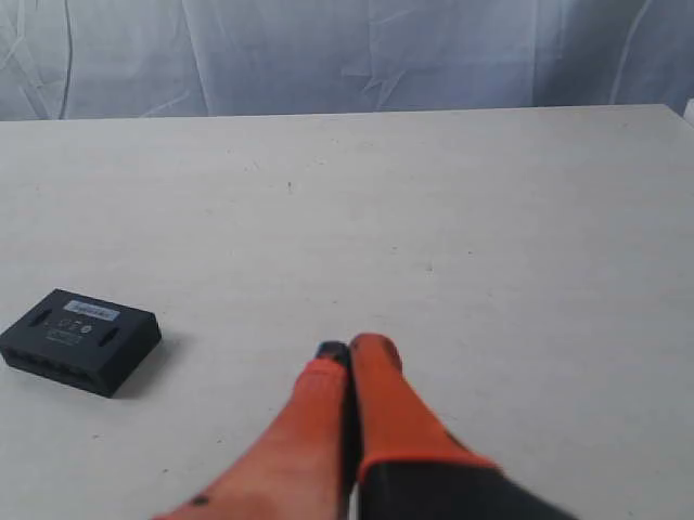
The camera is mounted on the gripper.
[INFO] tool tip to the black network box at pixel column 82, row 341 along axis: 18.8cm
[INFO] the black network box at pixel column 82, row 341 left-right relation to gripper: left
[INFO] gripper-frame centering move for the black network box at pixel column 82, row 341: 16.0cm left; 10.1cm down
